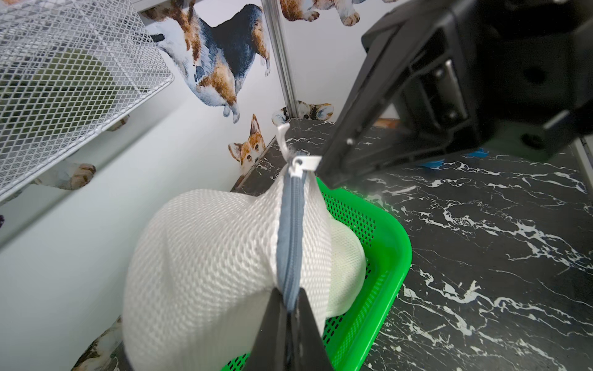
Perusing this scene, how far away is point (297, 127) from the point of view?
2.448ft

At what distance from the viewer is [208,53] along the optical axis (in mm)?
473

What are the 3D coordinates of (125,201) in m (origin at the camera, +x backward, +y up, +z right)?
(-0.383, -0.034, -0.304)

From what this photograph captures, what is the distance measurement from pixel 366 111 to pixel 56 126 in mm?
298

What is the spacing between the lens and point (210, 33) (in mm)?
468

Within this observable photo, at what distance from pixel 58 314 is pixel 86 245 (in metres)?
0.103

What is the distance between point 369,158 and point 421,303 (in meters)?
0.336

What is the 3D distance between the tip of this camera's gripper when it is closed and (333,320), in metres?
0.309

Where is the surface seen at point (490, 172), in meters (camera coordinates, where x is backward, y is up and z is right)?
(-0.460, 0.017, 0.447)

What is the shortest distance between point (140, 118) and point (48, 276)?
26.8 cm

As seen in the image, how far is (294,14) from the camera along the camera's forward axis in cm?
58.7

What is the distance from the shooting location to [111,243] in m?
0.376

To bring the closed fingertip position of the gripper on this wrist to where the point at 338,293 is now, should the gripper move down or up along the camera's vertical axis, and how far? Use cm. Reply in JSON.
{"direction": "down", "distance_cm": 12.5}

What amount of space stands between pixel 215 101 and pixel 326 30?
36.0 cm

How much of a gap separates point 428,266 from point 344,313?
17.0cm

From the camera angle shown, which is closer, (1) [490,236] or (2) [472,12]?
(2) [472,12]

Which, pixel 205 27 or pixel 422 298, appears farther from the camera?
pixel 205 27

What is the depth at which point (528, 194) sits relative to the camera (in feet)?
1.351

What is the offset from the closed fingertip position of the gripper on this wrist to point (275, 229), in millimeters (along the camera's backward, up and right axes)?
(-8, 28, -7)

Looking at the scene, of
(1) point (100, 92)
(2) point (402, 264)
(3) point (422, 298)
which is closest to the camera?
(1) point (100, 92)

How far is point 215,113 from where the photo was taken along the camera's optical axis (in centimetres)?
52.1

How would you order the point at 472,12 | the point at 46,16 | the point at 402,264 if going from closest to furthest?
the point at 472,12 < the point at 46,16 < the point at 402,264

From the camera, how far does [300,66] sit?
681 mm

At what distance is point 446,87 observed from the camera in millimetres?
102

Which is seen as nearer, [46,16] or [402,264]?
[46,16]

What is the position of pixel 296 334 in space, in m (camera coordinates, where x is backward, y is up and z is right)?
(-0.073, -0.051, 0.002)

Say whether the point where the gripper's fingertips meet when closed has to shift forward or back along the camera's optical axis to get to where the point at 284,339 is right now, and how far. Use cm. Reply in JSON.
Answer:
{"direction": "back", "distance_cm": 2.6}
